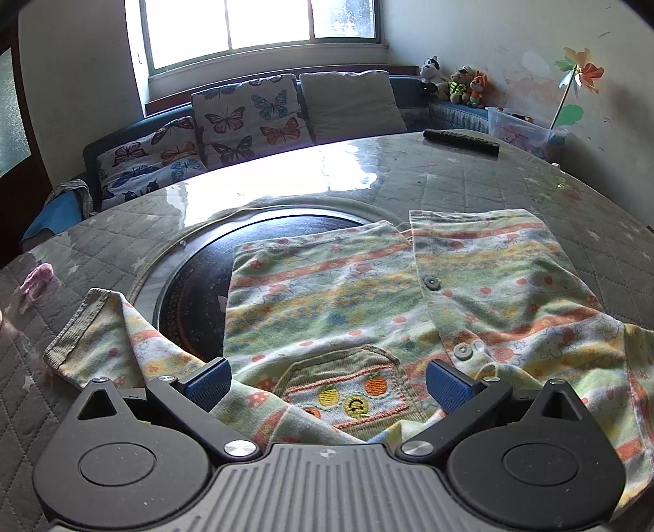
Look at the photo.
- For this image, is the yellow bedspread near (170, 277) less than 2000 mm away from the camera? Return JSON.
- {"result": null}
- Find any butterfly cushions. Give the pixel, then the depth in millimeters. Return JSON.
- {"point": [245, 119], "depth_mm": 1425}
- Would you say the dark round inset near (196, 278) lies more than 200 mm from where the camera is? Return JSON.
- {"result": true}
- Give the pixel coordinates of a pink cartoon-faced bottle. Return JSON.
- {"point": null}
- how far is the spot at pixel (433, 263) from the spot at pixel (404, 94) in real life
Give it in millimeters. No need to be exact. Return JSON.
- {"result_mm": 1994}
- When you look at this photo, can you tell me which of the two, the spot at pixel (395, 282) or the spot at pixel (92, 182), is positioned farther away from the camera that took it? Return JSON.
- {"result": "spot at pixel (92, 182)"}
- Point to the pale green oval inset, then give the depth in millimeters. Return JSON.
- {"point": null, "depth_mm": null}
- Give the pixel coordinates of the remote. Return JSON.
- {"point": [462, 141]}
